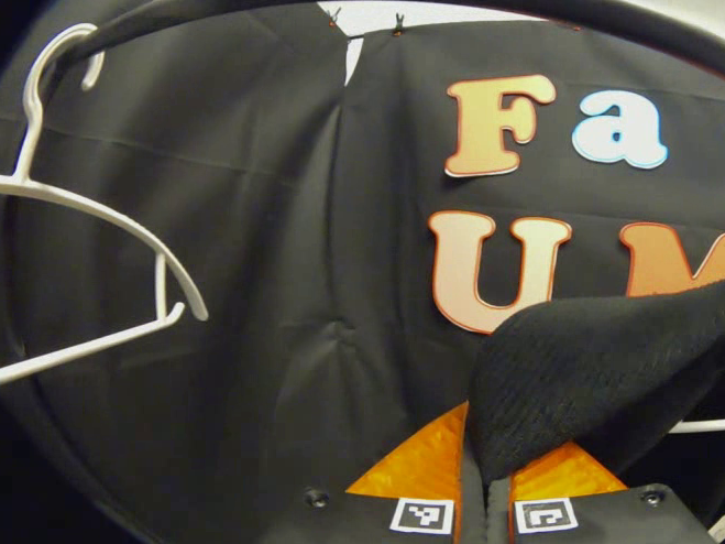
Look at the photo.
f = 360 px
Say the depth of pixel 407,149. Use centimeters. 92.3 centimeters
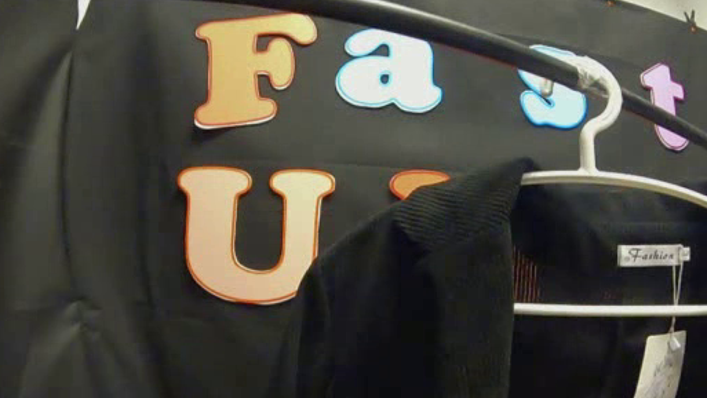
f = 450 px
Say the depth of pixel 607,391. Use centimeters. 23.2 centimeters
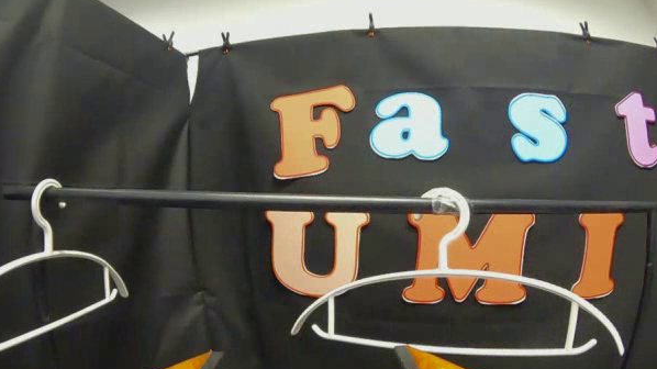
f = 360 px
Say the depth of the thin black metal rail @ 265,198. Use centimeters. 33.3 centimeters
